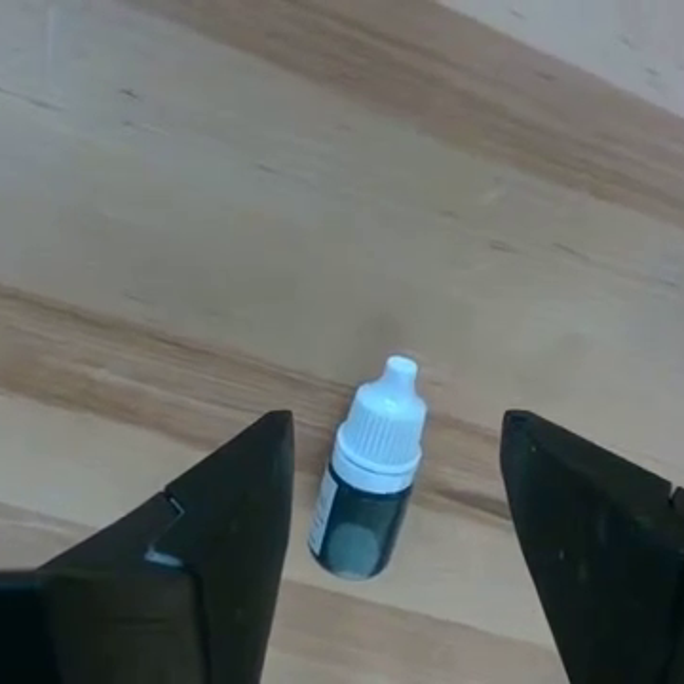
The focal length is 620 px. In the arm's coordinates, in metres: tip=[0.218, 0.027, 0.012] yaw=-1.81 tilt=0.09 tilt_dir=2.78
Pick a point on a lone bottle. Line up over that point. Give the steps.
Lone bottle: at (369, 496)
Going straight down, the gripper lands at: (407, 408)
Offset right in the picture ≈ -0.007 m
Offset up in the picture ≈ -0.017 m
Picture right, in the arm's axes = (cos(yaw), sin(yaw)) = (cos(-1.81), sin(-1.81)) = (-0.237, -0.972)
Picture up, in the arm's axes = (-sin(yaw), cos(yaw)) = (0.972, -0.237)
Move = offset right × picture right + offset up × picture up = -0.007 × (-0.237, -0.972) + (-0.017) × (0.972, -0.237) = (-0.015, 0.011) m
Goal = tip + move = (0.218, 0.027) + (-0.015, 0.011) = (0.203, 0.038) m
Length of the move = √((-0.015)² + 0.011²) = 0.019 m
Lined up already (within 0.02 m)? 0.019 < 0.02, so yes
